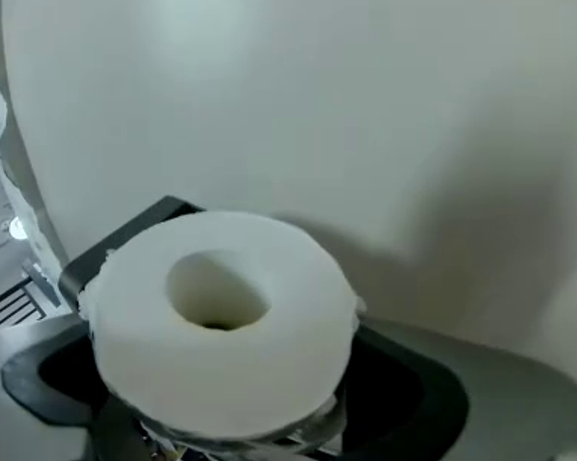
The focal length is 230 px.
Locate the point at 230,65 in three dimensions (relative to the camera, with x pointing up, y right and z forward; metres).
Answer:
(0.079, -0.024, 0.090)

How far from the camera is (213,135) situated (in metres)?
0.115

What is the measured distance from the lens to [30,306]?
72.18 inches

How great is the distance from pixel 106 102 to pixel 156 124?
5.7 cm

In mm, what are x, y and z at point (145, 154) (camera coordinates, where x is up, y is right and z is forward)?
(55, -103, 138)

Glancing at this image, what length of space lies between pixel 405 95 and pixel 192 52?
0.103 meters

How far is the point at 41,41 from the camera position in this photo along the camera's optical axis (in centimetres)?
8.7

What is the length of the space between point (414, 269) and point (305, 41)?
0.425 ft

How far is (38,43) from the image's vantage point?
0.288ft

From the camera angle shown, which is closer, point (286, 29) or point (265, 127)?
point (286, 29)

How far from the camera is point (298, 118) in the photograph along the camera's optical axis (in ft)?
0.325

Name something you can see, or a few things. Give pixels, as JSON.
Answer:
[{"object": "white toilet paper roll", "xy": [192, 360]}, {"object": "holder", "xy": [132, 232]}]

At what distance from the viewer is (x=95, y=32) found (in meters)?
0.083

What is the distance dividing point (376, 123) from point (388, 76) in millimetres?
20

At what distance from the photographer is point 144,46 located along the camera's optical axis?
0.088 m

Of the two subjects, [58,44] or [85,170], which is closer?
[58,44]

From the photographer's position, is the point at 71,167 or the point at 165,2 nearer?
the point at 165,2

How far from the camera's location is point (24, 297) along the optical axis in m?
1.792
